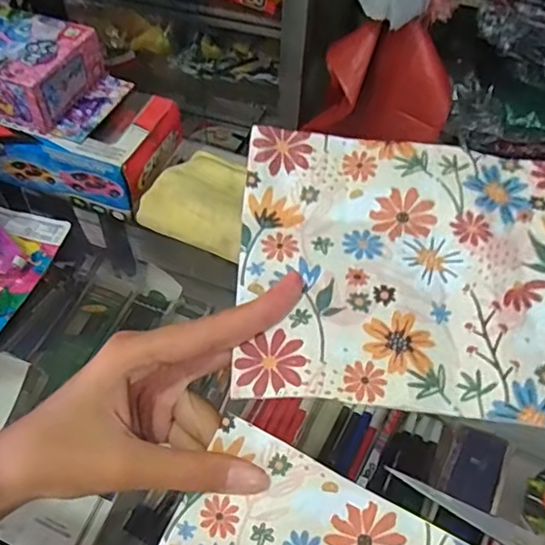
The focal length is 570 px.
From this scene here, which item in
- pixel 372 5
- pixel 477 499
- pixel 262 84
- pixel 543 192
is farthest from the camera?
pixel 262 84

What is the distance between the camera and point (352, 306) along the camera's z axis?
236 millimetres

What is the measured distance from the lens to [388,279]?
0.244 m

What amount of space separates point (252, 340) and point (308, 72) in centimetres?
115.5

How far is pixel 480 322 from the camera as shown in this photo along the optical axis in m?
0.238

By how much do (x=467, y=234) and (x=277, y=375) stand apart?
0.356 ft

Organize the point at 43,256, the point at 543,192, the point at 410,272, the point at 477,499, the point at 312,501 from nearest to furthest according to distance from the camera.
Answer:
the point at 312,501 → the point at 410,272 → the point at 543,192 → the point at 43,256 → the point at 477,499

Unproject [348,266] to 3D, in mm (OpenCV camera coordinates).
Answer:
(32, -2, 249)

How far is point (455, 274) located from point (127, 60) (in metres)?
1.353

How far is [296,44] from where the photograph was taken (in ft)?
3.417

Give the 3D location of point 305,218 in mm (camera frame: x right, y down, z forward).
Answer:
(15, -24, 268)

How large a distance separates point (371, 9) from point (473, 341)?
0.868 meters

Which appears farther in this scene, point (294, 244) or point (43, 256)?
point (43, 256)

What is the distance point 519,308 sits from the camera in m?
0.246

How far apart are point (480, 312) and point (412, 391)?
0.048 m

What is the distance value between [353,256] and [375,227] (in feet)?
0.069

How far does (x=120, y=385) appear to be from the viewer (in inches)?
8.87

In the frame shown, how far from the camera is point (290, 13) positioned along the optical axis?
1.009 meters

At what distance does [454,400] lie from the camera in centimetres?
22.0

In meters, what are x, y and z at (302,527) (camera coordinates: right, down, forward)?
(0.012, 0.102, 0.221)

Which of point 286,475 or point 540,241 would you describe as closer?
point 286,475

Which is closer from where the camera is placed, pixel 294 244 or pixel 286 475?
pixel 286 475

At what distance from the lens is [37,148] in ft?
1.401
